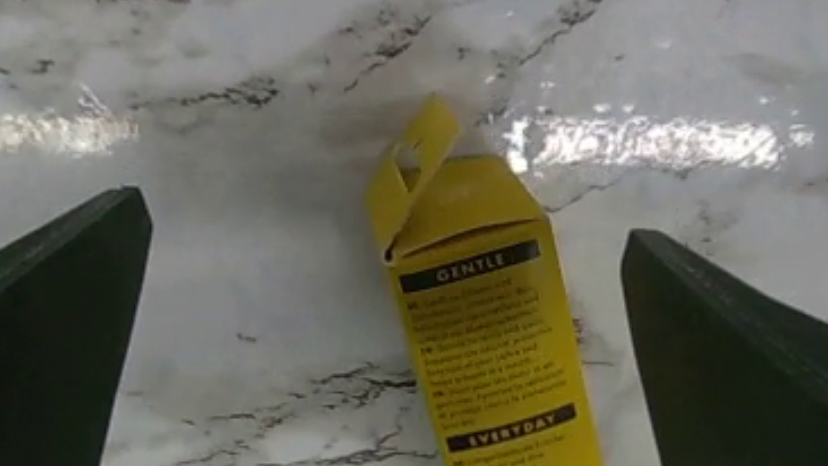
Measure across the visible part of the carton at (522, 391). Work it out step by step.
True span ≈ 3.1 cm
Edges: (432, 418), (579, 375)
Span in pixels = sqrt((579 - 432)^2 + (418 - 375)^2) = 153 px
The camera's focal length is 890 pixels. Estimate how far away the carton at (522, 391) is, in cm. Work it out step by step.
Distance from the camera = focal length * true span / span in pixels = 890 * 3.1 / 153 = 18.0 cm
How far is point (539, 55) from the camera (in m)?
0.197
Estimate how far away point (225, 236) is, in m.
0.201
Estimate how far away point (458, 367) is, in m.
0.173
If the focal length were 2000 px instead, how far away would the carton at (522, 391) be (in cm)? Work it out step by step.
Distance from the camera = focal length * true span / span in pixels = 2000 * 3.1 / 153 = 40.5 cm
